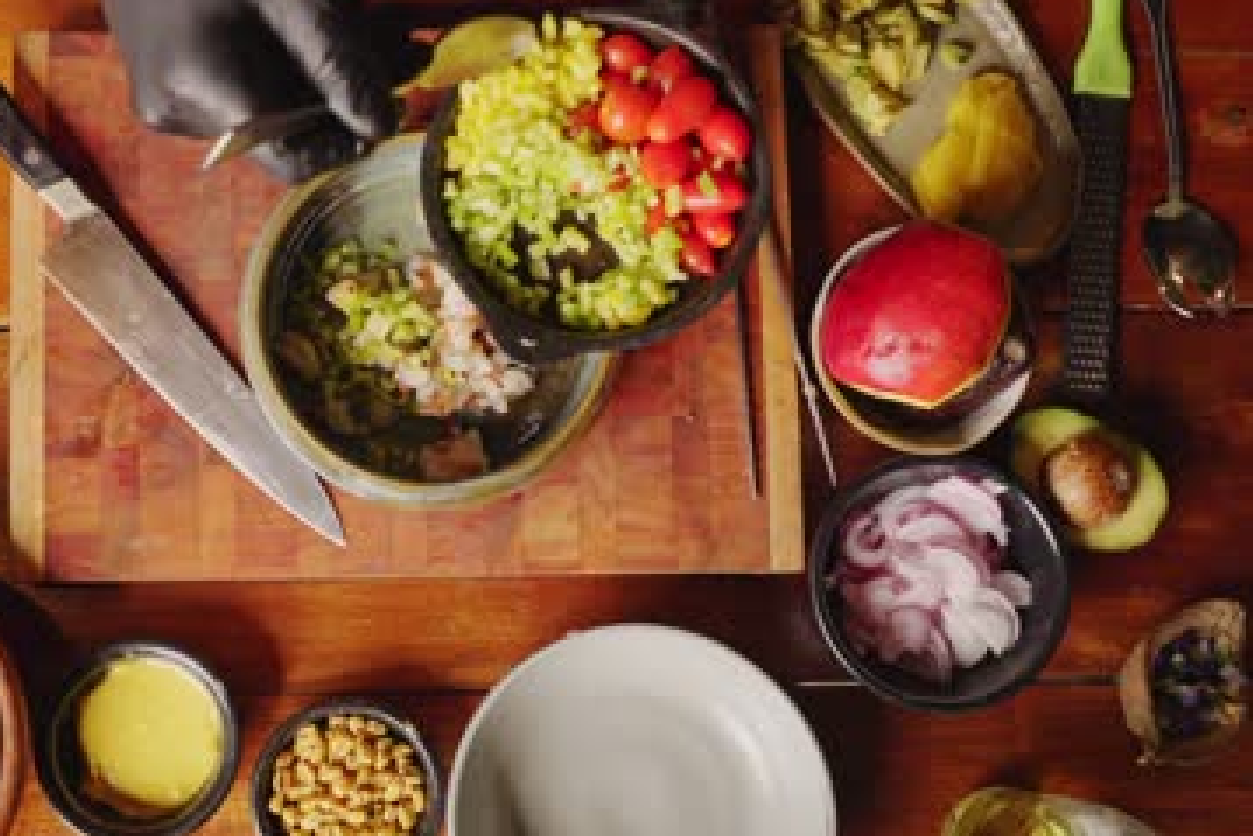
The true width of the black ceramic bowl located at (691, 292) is 15.9 cm.
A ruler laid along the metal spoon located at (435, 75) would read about 17.0 cm.
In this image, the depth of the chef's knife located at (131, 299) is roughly 112.4 cm.
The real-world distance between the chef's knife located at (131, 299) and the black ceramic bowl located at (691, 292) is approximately 27.0 cm.
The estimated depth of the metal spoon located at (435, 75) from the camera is 109.8 cm.
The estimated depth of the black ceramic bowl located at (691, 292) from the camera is 107.4 cm.
